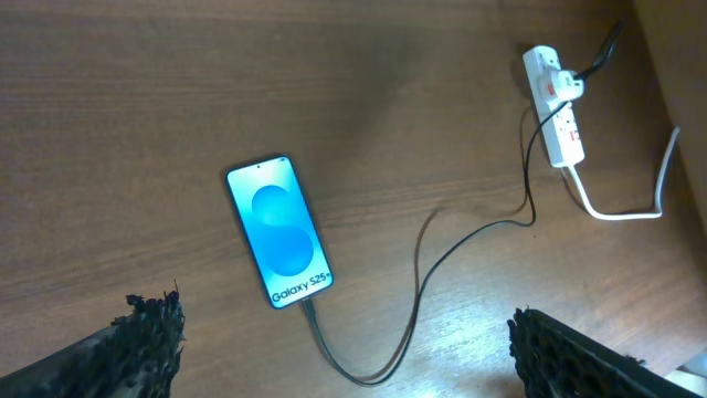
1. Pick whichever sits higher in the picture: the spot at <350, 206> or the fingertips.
the spot at <350, 206>
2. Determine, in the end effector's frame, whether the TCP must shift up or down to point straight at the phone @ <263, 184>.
down
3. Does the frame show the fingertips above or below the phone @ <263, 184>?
below
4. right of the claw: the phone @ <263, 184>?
no
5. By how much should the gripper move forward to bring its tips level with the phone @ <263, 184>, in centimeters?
29.4
